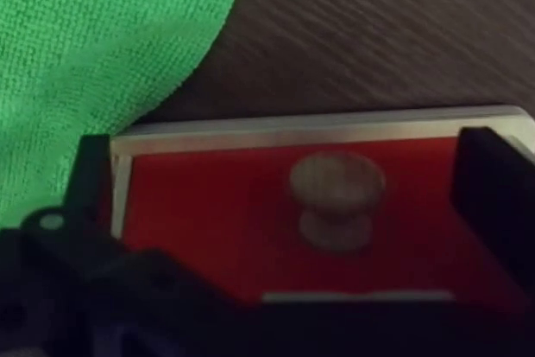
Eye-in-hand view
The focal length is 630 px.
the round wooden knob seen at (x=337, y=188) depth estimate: 177 mm
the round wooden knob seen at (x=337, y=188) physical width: 23 mm
